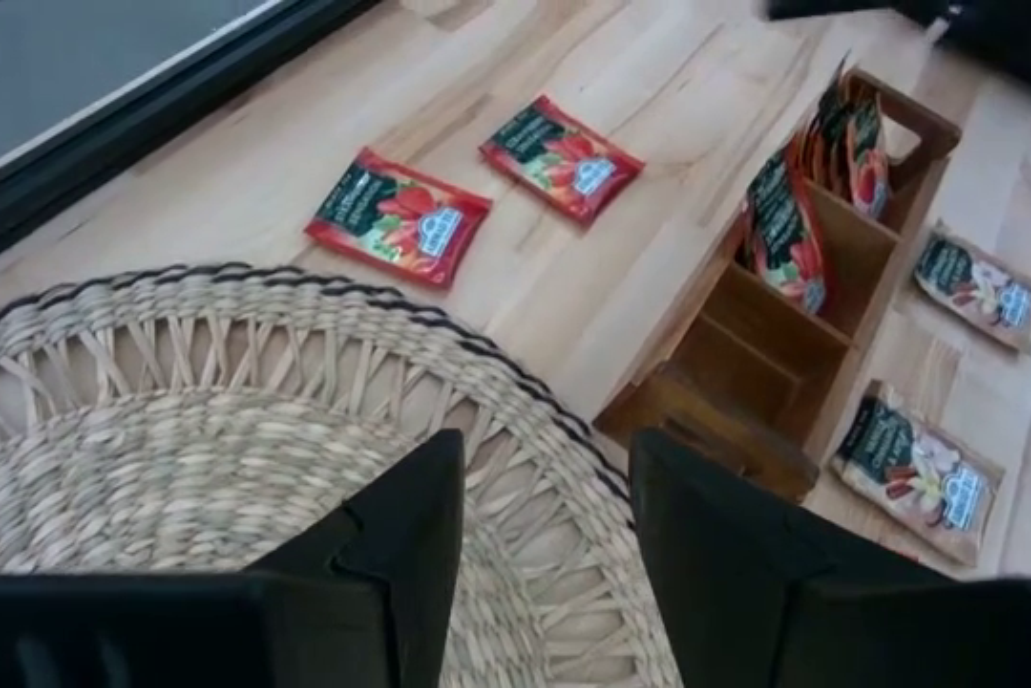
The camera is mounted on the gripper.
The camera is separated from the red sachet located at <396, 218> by 30.6cm.
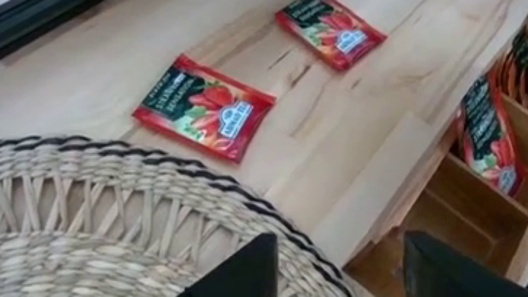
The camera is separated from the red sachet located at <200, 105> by 31.4cm.
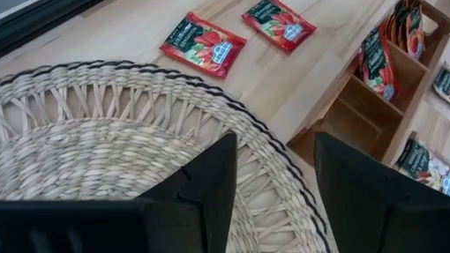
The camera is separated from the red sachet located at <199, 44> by 30.9cm.
